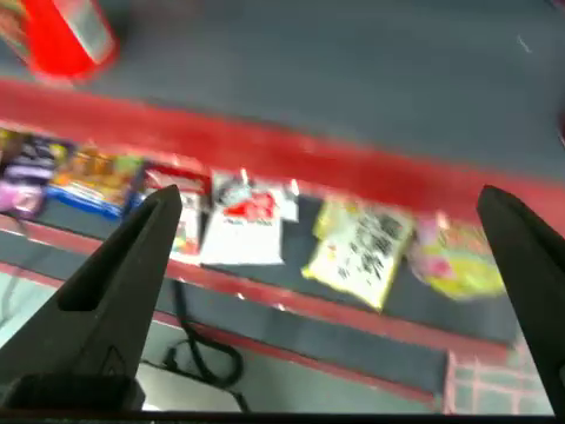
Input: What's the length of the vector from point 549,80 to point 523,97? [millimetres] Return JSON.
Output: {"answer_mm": 24}
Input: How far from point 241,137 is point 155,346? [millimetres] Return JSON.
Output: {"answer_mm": 968}
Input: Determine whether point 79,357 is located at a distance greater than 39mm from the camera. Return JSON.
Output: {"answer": true}
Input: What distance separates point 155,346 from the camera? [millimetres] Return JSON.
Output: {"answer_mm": 1071}
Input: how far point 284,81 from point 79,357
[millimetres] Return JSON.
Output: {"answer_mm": 232}
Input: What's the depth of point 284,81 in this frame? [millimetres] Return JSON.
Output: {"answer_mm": 267}
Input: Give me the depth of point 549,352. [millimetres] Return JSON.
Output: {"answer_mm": 85}
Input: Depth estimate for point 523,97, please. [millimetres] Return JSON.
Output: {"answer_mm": 244}
